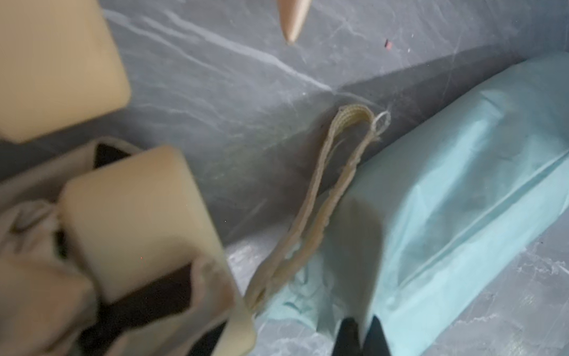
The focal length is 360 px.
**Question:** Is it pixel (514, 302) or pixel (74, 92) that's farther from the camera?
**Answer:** pixel (514, 302)

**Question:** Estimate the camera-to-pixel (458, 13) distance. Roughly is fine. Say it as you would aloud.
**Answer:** fourteen centimetres

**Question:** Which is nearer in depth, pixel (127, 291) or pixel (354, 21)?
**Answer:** pixel (127, 291)

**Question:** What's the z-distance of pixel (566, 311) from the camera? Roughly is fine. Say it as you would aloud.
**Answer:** twenty-five centimetres

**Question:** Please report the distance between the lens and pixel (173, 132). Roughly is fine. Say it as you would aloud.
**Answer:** eleven centimetres

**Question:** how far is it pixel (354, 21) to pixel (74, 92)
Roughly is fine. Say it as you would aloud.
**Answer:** nine centimetres

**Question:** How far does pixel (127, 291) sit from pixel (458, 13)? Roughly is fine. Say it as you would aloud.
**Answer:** fifteen centimetres

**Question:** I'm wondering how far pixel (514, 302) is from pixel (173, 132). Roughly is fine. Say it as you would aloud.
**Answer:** twenty-two centimetres

